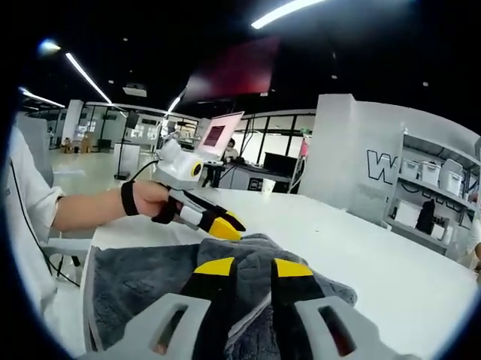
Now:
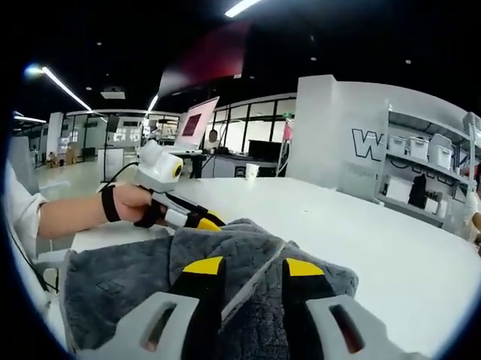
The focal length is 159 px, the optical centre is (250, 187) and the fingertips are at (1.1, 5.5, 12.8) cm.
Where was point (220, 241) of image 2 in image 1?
[245, 254]
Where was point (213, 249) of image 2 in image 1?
[237, 260]
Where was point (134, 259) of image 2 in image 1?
[161, 262]
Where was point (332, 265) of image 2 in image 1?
[336, 283]
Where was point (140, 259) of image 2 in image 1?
[167, 262]
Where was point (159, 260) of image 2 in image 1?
[185, 266]
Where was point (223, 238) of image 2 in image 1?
[247, 252]
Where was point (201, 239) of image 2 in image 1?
[225, 251]
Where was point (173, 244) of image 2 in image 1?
[200, 253]
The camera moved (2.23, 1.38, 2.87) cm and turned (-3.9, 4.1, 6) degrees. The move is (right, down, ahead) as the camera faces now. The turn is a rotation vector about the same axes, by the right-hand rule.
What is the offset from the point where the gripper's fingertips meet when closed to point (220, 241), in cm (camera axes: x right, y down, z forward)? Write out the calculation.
In image 1: (245, 254)
Lens distortion: too large to triangulate
Depth ~ 18.1 cm
Right of the camera ~ -3.5 cm
Down from the camera ~ 6.4 cm
Offset = (right, down, depth) - fingertips = (-3.5, 6.4, 18.1) - (1.1, 5.5, 12.8) = (-4.6, 0.9, 5.3) cm
Between the fingers? no
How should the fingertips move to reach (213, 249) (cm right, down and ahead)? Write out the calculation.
In image 1: (237, 260)
Lens distortion: too large to triangulate
Depth ~ 17.8 cm
Right of the camera ~ -4.5 cm
Down from the camera ~ 7.5 cm
Offset = (right, down, depth) - fingertips = (-4.5, 7.5, 17.8) - (1.1, 5.5, 12.8) = (-5.6, 2.0, 5.0) cm
Between the fingers? no
